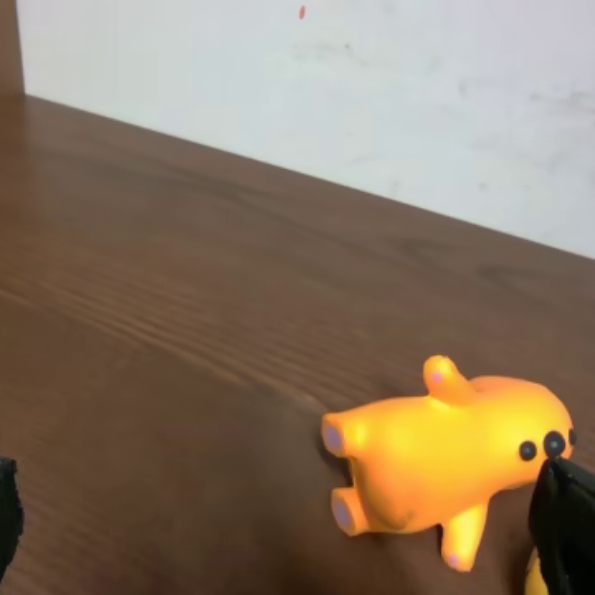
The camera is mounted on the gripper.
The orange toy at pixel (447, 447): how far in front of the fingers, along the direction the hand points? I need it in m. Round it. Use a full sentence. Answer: Depth-wise, along the approach, the orange toy at pixel (447, 447) lies in front of the fingers by 0.12 metres.
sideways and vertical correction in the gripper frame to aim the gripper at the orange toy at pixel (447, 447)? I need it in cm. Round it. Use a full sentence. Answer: The sideways and vertical offset from the gripper's axis to the orange toy at pixel (447, 447) is 8 centimetres to the right and 10 centimetres down.
